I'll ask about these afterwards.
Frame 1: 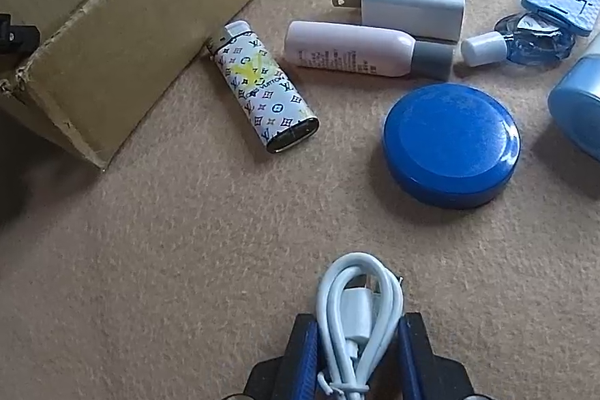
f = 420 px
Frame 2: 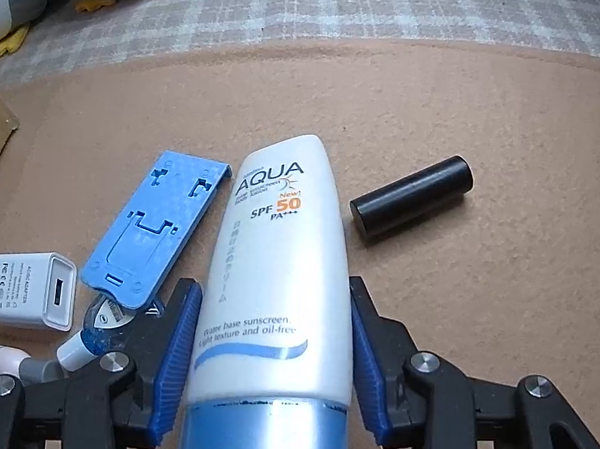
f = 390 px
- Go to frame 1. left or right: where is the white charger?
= right
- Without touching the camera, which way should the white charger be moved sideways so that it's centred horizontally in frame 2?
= right
